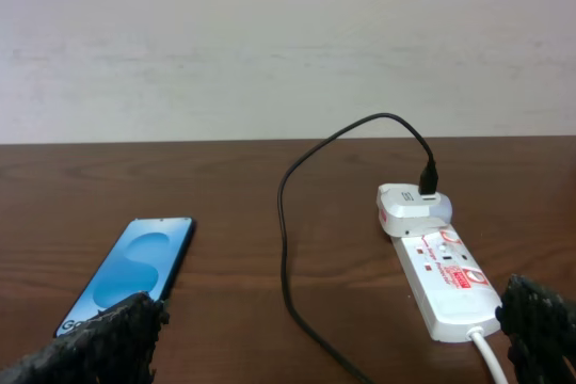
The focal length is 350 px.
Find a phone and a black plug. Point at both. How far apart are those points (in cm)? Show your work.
Phone: at (141, 265), depth ≈ 33.4 cm
Black plug: at (430, 175), depth ≈ 34.2 cm
Difference across the image ≈ 29.6 cm
Depth difference = 34.2 − 33.4 = 0.8 cm
Total distance = √(difference across the image² + depth difference²) = √(29.6² + 0.8²) = 29.6 cm
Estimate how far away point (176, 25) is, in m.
0.512
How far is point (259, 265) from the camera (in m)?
0.343
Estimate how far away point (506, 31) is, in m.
0.541
